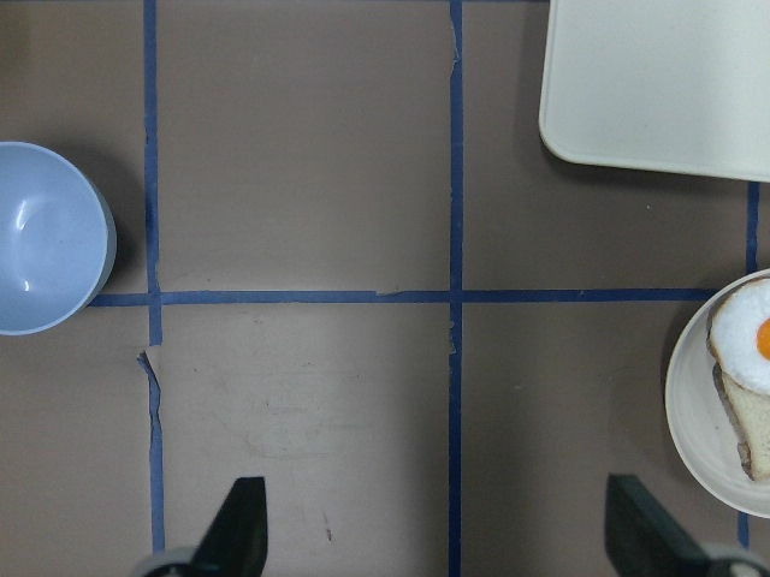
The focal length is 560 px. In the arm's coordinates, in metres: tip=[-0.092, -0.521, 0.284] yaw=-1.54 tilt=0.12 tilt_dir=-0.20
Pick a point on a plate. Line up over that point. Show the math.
Plate: pixel (704, 435)
Where the gripper would land: (397, 364)
Gap right in the picture ≈ 0.246 m
Gap up in the picture ≈ -0.063 m
Picture right, in the arm's axes = (cos(yaw), sin(yaw)) = (cos(-1.54), sin(-1.54)) = (0.031, -1.000)
Picture up, in the arm's axes = (-sin(yaw), cos(yaw)) = (1.000, 0.031)
Move = gap right × picture right + gap up × picture up = 0.246 × (0.031, -1.000) + (-0.063) × (1.000, 0.031) = (-0.055, -0.248) m
New position = tip + move = (-0.092, -0.521) + (-0.055, -0.248) = (-0.147, -0.769) m
Distance to move = √((-0.055)² + (-0.248)²) = 0.254 m
Lined up before the move (within 0.02 m)? 0.254 ≥ 0.02, so no
